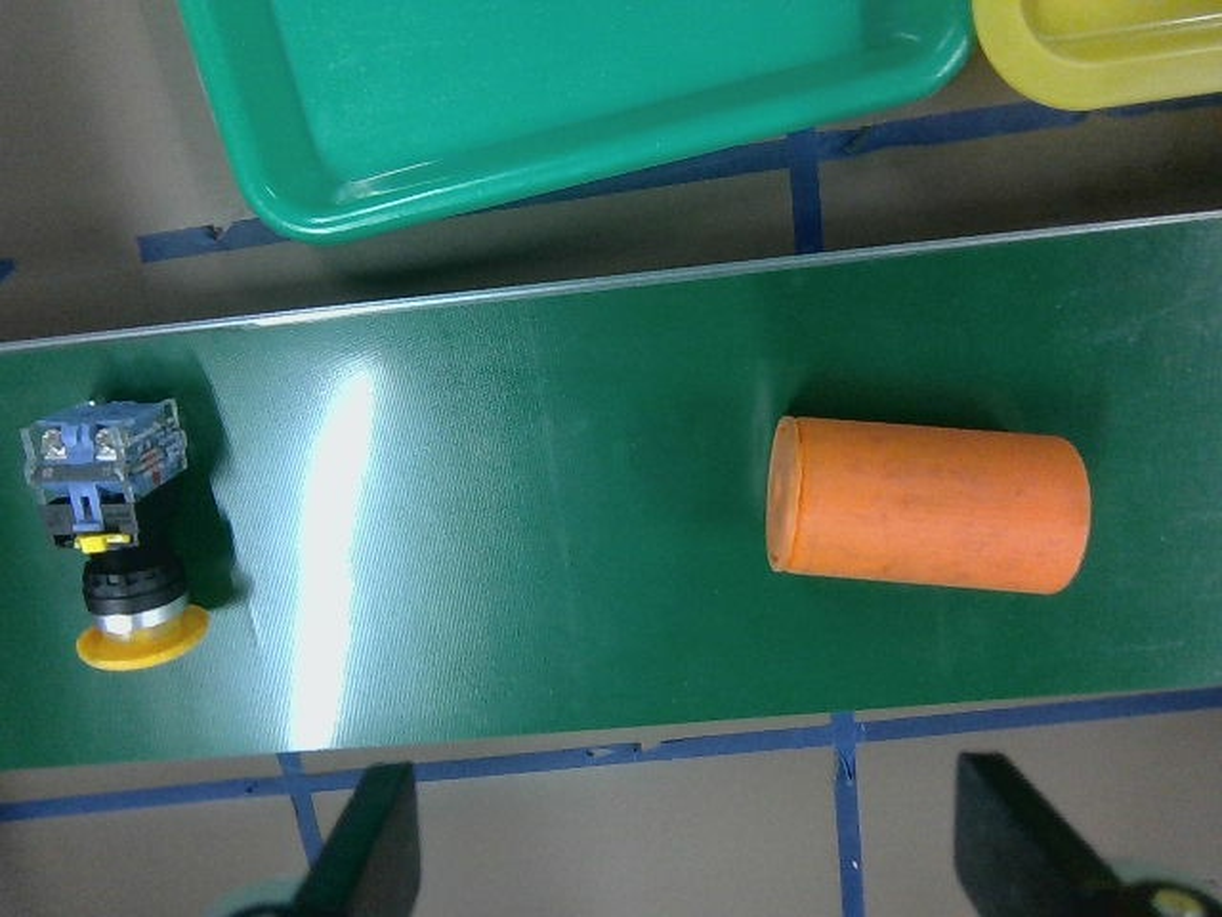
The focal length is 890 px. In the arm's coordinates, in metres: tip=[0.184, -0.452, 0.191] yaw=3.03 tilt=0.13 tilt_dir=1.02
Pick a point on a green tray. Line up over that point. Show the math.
Green tray: pixel (375, 115)
Spot straight below the gripper: (674, 548)
Gap right in the picture ≈ -0.104 m
Gap up in the picture ≈ 0.142 m
Picture right, in the arm's axes = (cos(yaw), sin(yaw)) = (cos(3.03), sin(3.03)) = (-0.994, 0.111)
Picture up, in the arm's axes = (-sin(yaw), cos(yaw)) = (-0.111, -0.994)
Move = gap right × picture right + gap up × picture up = -0.104 × (-0.994, 0.111) + 0.142 × (-0.111, -0.994) = (0.088, -0.153) m
Goal = tip + move = (0.184, -0.452) + (0.088, -0.153) = (0.272, -0.605) m
Distance to move = √(0.088² + (-0.153)²) = 0.177 m
Lined up before the move (within 0.02 m)? 0.177 ≥ 0.02, so no
